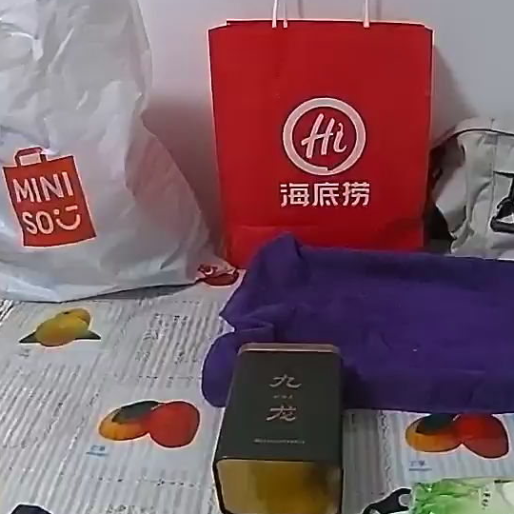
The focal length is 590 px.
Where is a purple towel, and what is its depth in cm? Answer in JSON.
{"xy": [413, 331], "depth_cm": 56.1}
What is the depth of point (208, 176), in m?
0.711
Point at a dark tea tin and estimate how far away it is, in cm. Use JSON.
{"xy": [279, 434], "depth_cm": 36.2}
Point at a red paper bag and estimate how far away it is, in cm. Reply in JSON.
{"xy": [323, 140], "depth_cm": 58.2}
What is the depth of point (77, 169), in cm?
49.5
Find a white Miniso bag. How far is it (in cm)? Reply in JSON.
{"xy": [60, 158], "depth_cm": 48.6}
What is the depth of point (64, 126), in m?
0.475
